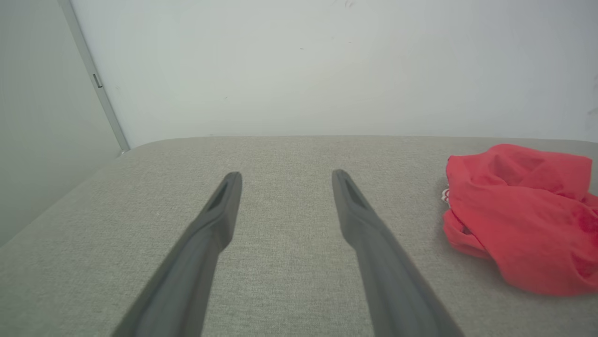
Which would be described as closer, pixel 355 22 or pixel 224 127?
pixel 355 22

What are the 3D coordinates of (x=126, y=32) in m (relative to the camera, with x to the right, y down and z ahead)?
(-0.423, -0.321, 0.549)

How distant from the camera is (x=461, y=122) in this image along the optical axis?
63.4cm

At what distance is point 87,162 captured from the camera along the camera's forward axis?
0.581 meters

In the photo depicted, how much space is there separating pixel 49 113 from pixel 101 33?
0.234m

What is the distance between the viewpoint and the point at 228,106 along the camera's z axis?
0.640 m

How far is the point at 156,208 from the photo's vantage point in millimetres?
289

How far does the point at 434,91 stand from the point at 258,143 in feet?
1.597

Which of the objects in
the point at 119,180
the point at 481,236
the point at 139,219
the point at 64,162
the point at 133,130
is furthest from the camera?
the point at 133,130

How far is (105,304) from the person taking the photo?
19.1 centimetres

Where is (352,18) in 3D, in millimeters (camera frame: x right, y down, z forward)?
(130, -335, 526)

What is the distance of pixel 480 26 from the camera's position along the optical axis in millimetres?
521

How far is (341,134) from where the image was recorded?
2.184ft

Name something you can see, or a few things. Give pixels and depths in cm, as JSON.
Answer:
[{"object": "garment", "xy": [518, 215], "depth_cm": 18.6}]

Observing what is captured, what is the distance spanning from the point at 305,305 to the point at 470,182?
0.638 ft

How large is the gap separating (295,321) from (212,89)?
0.592m

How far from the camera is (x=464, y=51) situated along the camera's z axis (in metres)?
0.548
